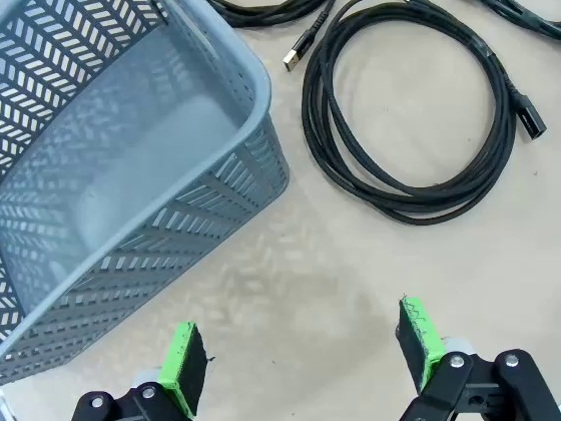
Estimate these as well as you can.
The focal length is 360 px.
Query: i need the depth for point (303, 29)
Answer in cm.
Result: Estimated at 27.3 centimeters.
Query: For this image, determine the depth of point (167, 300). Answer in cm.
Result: 26.0 centimeters.
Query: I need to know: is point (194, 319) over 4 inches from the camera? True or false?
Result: true
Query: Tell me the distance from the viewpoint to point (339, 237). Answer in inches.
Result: The depth is 9.6 inches.
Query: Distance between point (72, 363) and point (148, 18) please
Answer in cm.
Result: ~31.8 centimeters
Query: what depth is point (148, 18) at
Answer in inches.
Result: 11.1 inches or so.
